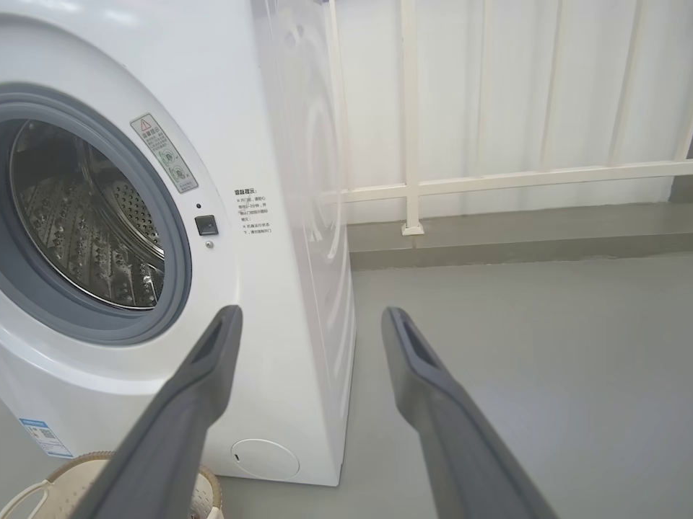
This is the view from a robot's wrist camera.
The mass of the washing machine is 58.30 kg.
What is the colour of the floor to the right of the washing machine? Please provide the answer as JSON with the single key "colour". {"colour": "grey"}
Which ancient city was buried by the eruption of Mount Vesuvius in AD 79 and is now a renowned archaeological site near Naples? The ancient city was Pompeii.
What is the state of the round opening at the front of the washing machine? Open, with the drum exposed
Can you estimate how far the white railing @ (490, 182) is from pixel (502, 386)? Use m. 0.609
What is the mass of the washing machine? The mass of the washing machine is 58.30 kg.
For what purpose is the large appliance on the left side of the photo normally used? It is normally used for washing clothes and other laundry.
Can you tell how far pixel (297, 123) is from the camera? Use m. 0.361
